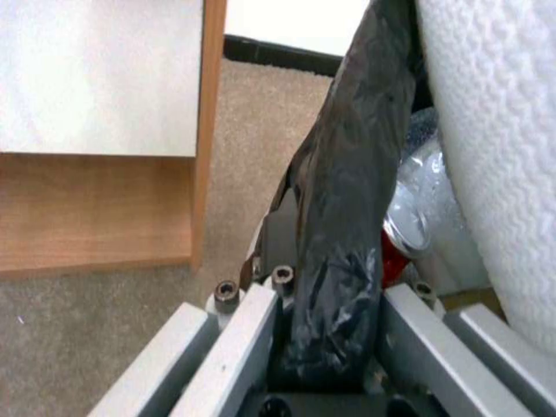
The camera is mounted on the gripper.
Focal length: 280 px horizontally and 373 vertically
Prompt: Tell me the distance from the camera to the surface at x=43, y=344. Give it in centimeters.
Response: about 42.9 centimeters

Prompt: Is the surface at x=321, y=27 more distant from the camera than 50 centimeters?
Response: yep

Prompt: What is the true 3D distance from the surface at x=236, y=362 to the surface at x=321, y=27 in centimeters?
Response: about 70.5 centimeters

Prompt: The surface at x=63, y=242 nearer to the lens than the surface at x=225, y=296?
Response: nope

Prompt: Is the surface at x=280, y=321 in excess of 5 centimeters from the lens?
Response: yep

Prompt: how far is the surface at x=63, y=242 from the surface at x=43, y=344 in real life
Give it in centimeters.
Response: about 12.2 centimeters

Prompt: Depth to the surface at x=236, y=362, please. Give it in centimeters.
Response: about 6.6 centimeters

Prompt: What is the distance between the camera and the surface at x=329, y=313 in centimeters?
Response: about 7.7 centimeters

